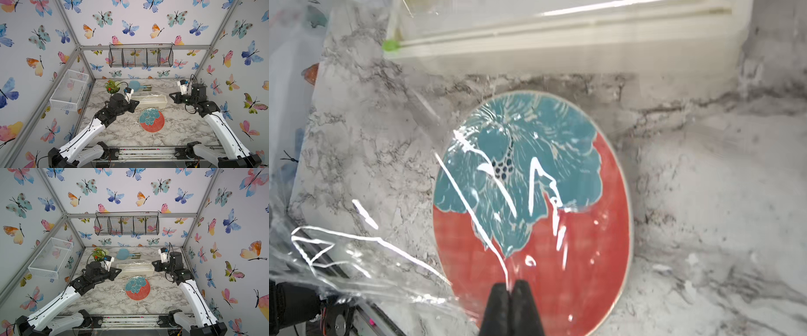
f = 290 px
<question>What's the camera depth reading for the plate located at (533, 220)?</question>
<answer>271 millimetres.</answer>
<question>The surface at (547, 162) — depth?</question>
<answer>267 millimetres.</answer>
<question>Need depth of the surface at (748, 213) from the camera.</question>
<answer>219 millimetres.</answer>
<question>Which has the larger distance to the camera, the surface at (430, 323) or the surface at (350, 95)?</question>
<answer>The surface at (350, 95).</answer>
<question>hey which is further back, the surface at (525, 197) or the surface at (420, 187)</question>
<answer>The surface at (420, 187).</answer>
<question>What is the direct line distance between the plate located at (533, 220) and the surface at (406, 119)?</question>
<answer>261 millimetres.</answer>
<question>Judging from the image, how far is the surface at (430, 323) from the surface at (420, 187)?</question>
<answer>154 millimetres.</answer>
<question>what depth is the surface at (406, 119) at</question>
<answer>411 millimetres.</answer>
